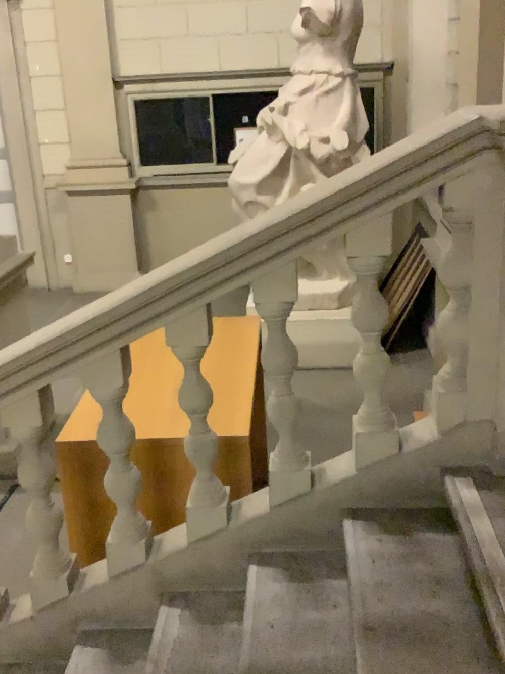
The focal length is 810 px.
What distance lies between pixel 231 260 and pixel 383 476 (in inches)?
32.2

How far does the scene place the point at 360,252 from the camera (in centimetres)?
232

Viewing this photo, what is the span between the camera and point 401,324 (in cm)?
240

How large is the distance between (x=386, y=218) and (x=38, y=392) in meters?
1.19

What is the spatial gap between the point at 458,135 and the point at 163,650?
1695 mm

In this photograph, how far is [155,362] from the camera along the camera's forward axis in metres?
3.62

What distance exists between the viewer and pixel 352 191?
220 centimetres

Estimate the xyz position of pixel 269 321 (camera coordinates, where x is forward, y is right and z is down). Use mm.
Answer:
(2416, 50, -48)

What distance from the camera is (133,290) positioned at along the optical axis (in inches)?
95.5

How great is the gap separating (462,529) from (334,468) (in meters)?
0.51

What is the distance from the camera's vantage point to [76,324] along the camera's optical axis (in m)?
2.43

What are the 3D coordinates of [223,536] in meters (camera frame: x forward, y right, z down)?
(2.60, -0.09, 0.64)

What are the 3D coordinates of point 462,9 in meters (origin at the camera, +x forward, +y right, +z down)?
(4.80, 1.25, -1.94)

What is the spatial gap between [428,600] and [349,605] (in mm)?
203

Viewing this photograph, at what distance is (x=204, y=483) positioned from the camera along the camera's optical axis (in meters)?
2.63

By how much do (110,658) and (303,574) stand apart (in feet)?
2.16

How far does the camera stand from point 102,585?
271 cm

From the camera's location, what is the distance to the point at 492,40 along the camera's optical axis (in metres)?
4.57
